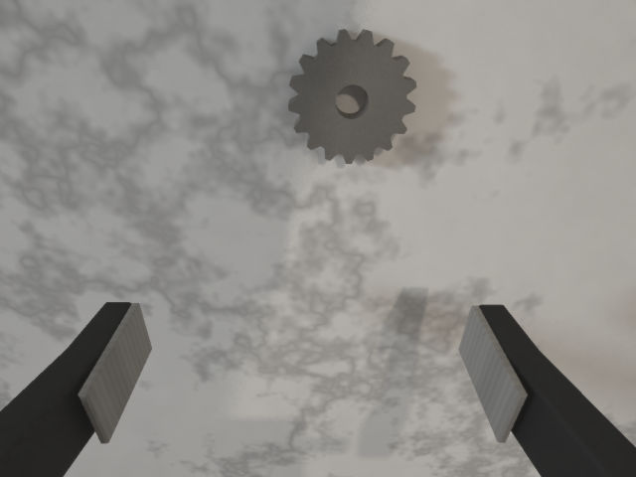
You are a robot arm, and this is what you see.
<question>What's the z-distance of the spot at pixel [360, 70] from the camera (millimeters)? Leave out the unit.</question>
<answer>113</answer>
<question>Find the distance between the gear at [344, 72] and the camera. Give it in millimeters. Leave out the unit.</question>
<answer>114</answer>
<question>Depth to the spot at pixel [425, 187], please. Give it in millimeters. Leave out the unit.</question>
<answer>141</answer>
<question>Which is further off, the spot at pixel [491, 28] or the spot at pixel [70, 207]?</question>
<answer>spot at pixel [70, 207]</answer>
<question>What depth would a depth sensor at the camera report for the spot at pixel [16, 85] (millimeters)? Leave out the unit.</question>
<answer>123</answer>
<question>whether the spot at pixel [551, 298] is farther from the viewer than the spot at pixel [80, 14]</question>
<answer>Yep</answer>
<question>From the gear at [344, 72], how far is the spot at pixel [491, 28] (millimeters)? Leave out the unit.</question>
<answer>46</answer>
